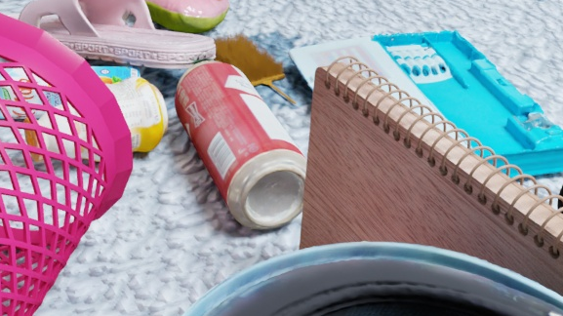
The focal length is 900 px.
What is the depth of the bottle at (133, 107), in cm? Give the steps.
Edge pixels: (26, 134), (167, 126)
Real size across the view ≈ 11.2 cm
Apparent size = √((167 - 26)² + (134 - 126)²) = 141 px
Distance from the camera = focal length × real size / apparent size = 900 × 11.2 / 141 = 71.5 cm
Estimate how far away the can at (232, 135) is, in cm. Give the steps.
Edge pixels: (200, 63), (288, 222)
Real size across the view ≈ 14.2 cm
Apparent size = √((288 - 200)² + (222 - 63)²) = 182 px
Distance from the camera = focal length × real size / apparent size = 900 × 14.2 / 182 = 70.2 cm
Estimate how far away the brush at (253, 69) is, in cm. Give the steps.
Edge pixels: (215, 45), (296, 101)
Real size across the view ≈ 9.4 cm
Apparent size = √((296 - 215)² + (101 - 45)²) = 98 px
Distance from the camera = focal length × real size / apparent size = 900 × 9.4 / 98 = 86.3 cm
